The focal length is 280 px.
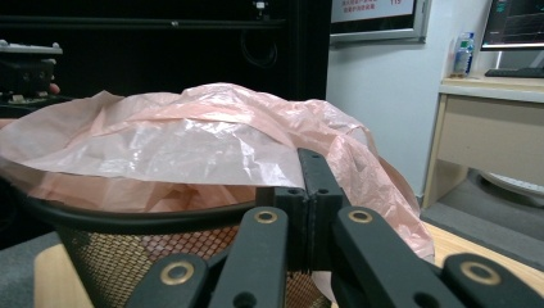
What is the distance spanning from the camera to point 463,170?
1.823 metres

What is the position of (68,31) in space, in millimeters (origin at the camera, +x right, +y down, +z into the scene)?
(-793, -479, 1083)

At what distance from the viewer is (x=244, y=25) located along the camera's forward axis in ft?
4.870

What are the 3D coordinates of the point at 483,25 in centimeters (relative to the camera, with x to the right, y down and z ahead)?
(112.2, -68.2, 146.6)

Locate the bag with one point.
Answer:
[193,135]

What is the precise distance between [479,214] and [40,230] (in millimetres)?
2313

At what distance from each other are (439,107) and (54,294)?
1.608 metres

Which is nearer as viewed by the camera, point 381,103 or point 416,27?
point 416,27

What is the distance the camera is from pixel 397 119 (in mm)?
1594

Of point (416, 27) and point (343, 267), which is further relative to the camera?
point (416, 27)

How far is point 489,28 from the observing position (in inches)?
58.51

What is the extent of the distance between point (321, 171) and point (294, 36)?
1643 millimetres

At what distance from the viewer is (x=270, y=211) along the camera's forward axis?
0.248 ft

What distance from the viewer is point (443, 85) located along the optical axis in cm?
135.8

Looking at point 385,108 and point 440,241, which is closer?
point 440,241

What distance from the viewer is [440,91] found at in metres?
1.376

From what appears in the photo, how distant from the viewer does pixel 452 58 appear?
1355mm

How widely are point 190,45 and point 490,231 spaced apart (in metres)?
1.784
